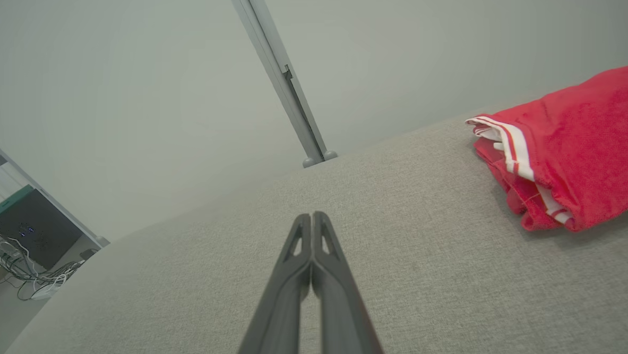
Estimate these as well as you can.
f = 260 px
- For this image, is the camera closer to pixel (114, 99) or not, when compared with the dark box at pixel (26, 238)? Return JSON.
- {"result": true}
